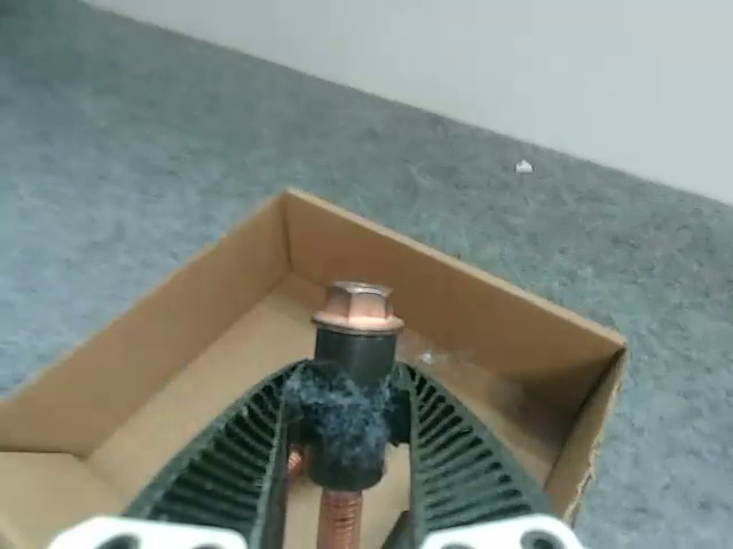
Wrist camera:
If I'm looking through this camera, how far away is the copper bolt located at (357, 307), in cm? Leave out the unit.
10.5
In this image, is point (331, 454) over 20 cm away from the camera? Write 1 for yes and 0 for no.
0
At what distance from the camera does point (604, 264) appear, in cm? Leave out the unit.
27.3
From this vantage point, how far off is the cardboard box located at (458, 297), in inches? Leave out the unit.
8.1
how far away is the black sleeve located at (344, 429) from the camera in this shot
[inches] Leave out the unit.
4.1
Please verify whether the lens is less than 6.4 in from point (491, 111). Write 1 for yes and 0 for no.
0
